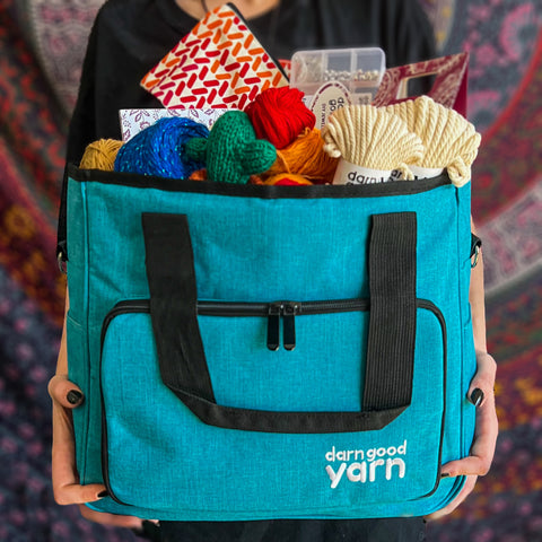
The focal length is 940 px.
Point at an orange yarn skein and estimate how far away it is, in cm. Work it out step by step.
Pixel: (306, 159)
Edge pixels: (277, 158), (338, 160)
Size in pixels = √((338 - 277)² + (160 - 158)²) = 61 px
True size ≈ 6.1 cm
Distance from the camera = focal length × true size / size in pixels = 940 × 6.1 / 61 = 94.0 cm
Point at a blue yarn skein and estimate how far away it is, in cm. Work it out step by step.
Pixel: (162, 149)
Edge pixels: (115, 165), (208, 133)
Size in pixels = √((208 - 115)² + (165 - 133)²) = 98 px
True size ≈ 9.6 cm
Distance from the camera = focal length × true size / size in pixels = 940 × 9.6 / 98 = 92.1 cm
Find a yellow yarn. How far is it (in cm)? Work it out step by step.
Pixel: (372, 139)
Edge pixels: (326, 124), (422, 155)
Size in pixels = √((422 - 326)² + (155 - 124)²) = 101 px
True size ≈ 9.6 cm
Distance from the camera = focal length × true size / size in pixels = 940 × 9.6 / 101 = 89.3 cm
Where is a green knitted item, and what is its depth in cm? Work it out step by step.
Pixel: (232, 149)
Edge pixels: (185, 145), (276, 155)
Size in pixels = √((276 - 185)² + (155 - 145)²) = 92 px
True size ≈ 8.7 cm
Distance from the camera = focal length × true size / size in pixels = 940 × 8.7 / 92 = 88.9 cm
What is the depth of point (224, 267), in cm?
91.8
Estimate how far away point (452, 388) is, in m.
0.977
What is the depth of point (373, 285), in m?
0.921
